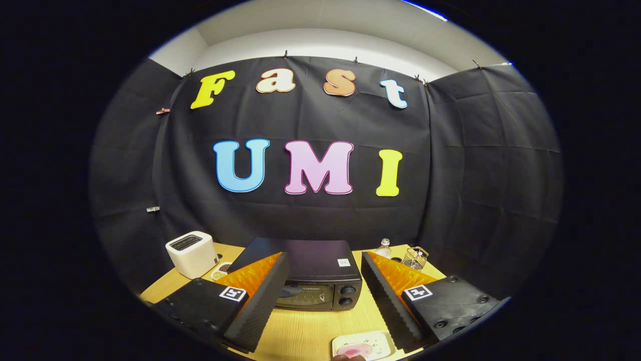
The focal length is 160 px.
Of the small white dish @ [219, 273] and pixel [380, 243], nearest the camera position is the small white dish @ [219, 273].
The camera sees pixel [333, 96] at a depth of 84.1 cm.
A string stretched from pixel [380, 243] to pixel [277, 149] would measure 88.6 cm.
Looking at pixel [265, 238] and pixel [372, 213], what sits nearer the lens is pixel [265, 238].
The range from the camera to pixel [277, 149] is 81.5 cm.
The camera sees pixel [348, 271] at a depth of 33.5 cm.
